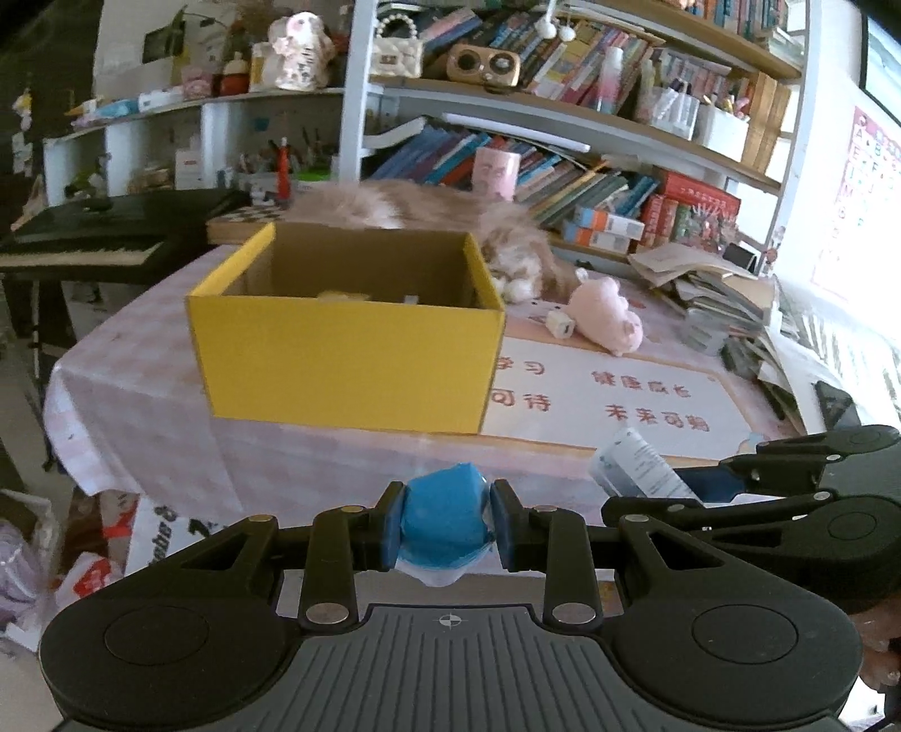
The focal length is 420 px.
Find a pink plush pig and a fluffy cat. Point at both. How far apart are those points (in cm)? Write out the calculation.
Pink plush pig: pixel (602, 313), depth ≈ 50.7 cm
Fluffy cat: pixel (523, 265), depth ≈ 62.7 cm
Difference in the image plane ≈ 12.5 cm
Depth difference = 62.7 - 50.7 = 12.0 cm
Straight-line distance = √(difference in the image plane² + depth difference²) = √(12.5² + 12.0²) = 17.3 cm
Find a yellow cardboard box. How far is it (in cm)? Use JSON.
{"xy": [280, 352], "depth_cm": 29.8}
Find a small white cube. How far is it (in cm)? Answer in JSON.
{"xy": [561, 326], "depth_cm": 53.4}
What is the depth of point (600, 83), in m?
0.65
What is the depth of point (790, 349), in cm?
53.7
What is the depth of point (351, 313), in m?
0.28
